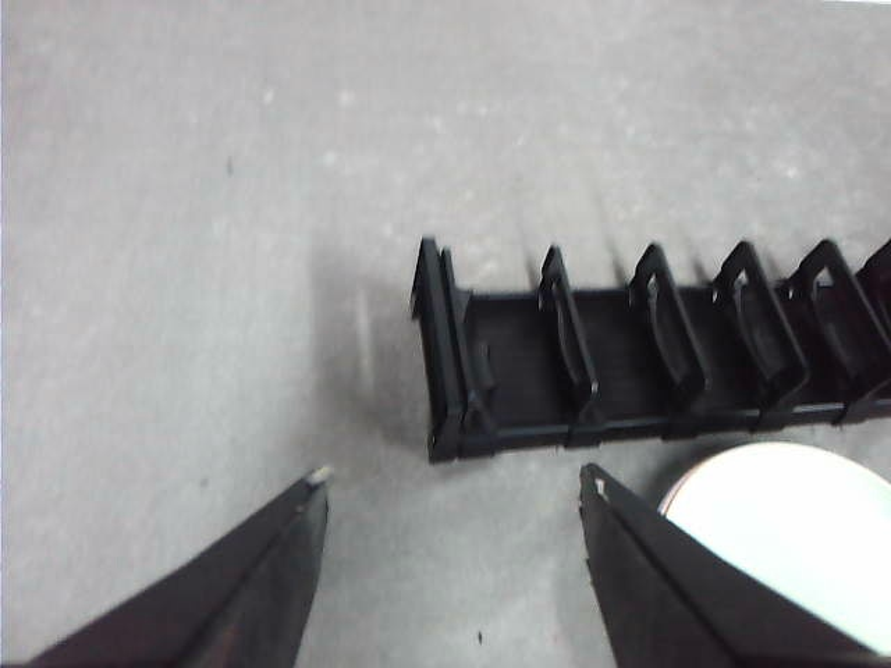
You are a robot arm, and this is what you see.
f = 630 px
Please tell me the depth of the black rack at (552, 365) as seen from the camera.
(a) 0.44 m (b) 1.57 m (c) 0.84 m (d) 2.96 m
(a) 0.44 m
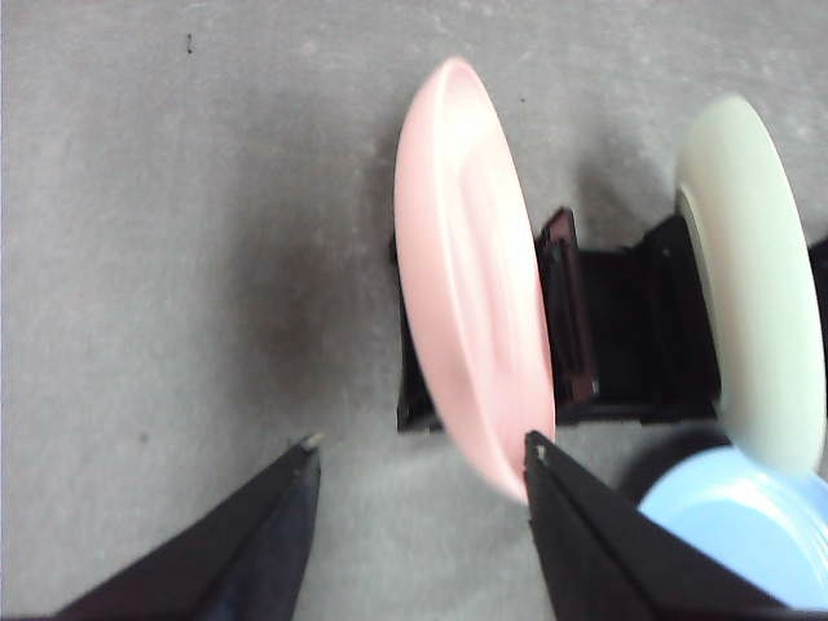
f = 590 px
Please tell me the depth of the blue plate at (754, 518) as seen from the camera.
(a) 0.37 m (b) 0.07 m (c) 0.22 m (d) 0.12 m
(a) 0.37 m
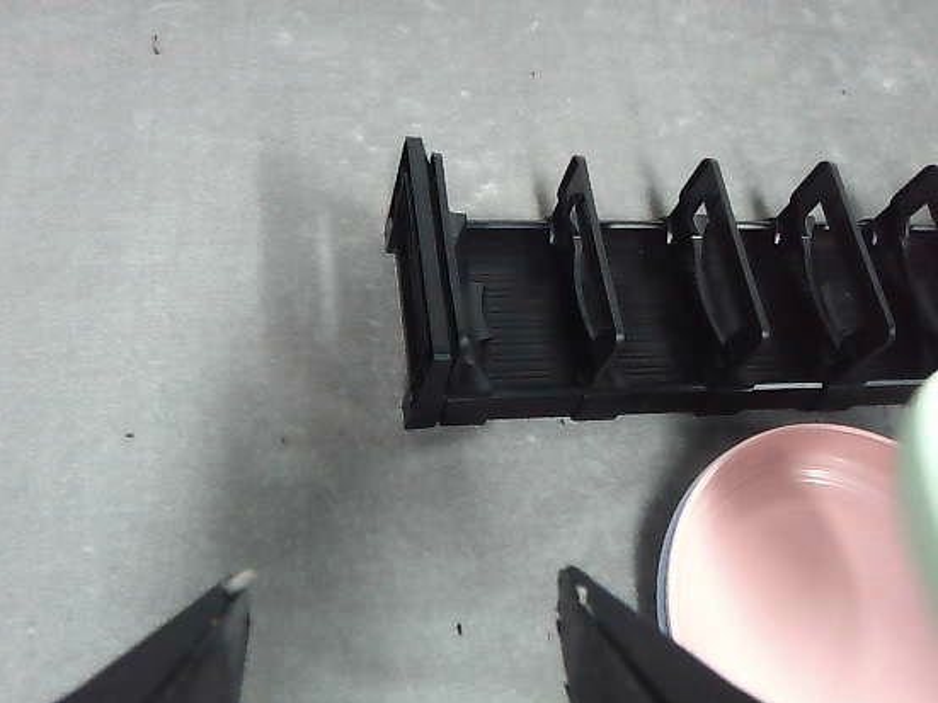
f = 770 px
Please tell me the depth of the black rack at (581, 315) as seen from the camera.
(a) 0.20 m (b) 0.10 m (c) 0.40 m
(c) 0.40 m
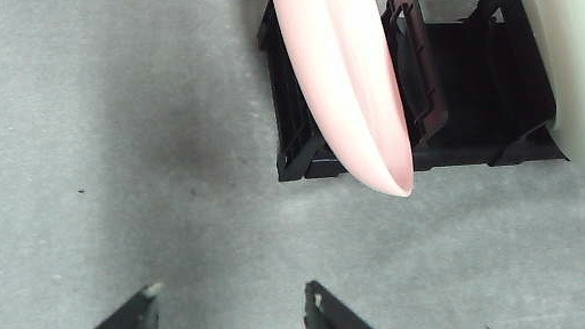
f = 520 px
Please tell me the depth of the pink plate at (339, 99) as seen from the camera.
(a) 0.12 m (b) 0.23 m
(b) 0.23 m
